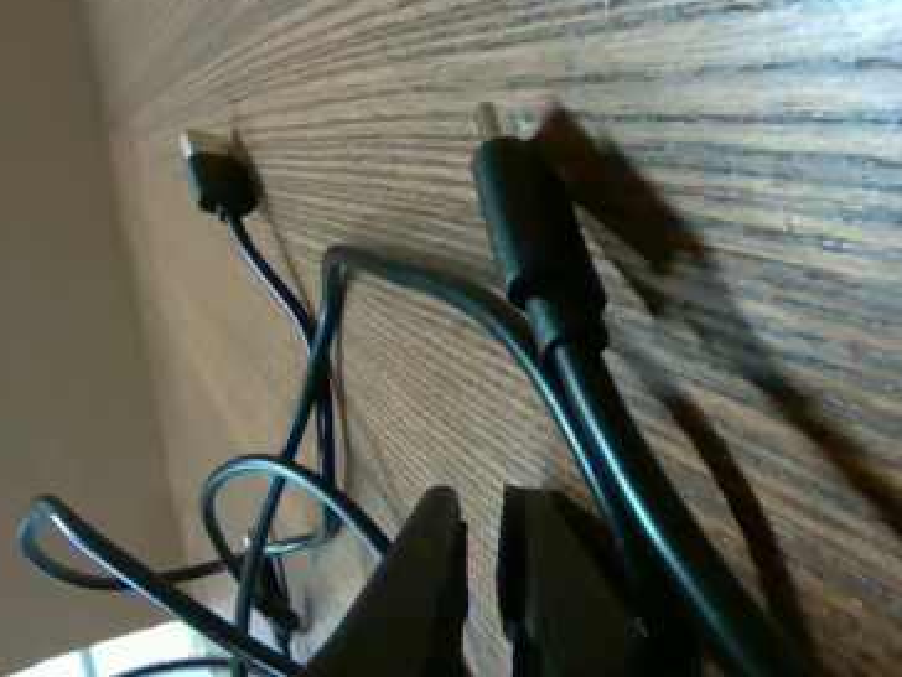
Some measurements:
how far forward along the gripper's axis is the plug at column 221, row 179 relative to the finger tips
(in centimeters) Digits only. 11.4
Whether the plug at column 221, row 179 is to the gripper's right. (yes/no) no
